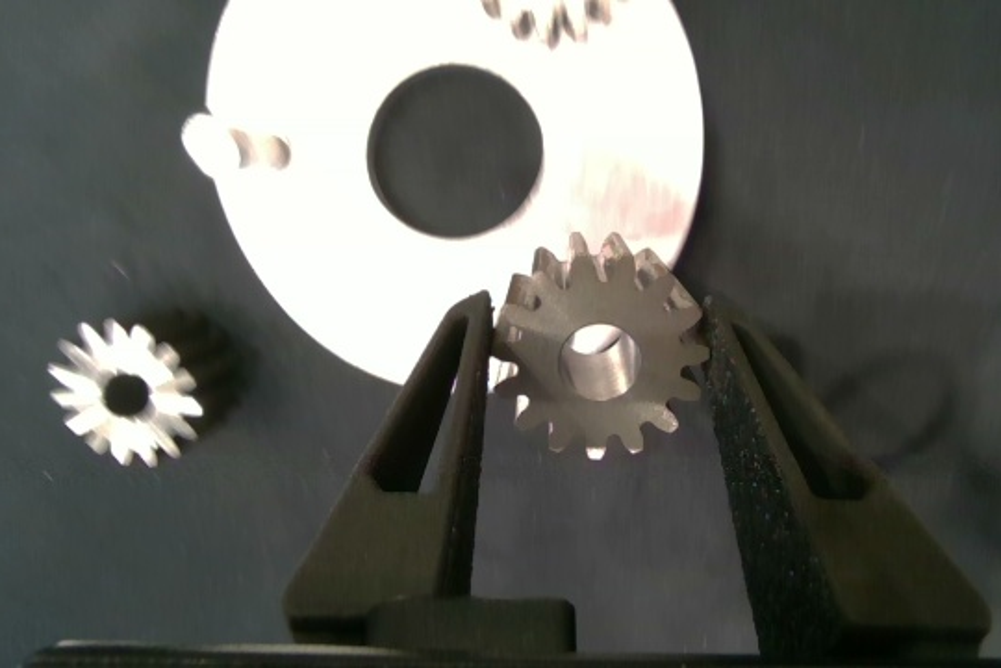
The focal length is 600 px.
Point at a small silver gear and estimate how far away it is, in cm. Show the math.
Pixel: (126, 399)
Edge pixels: (70, 341), (174, 436)
Span in the image = √((174 − 70)² + (436 − 341)²) = 141 px
Real span ≈ 3.9 cm
Depth = focal length × real span ÷ span in the image = 600 × 3.9 ÷ 141 = 16.6 cm
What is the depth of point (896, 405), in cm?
19.0
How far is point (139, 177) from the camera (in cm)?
17.8
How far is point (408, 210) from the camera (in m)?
0.18
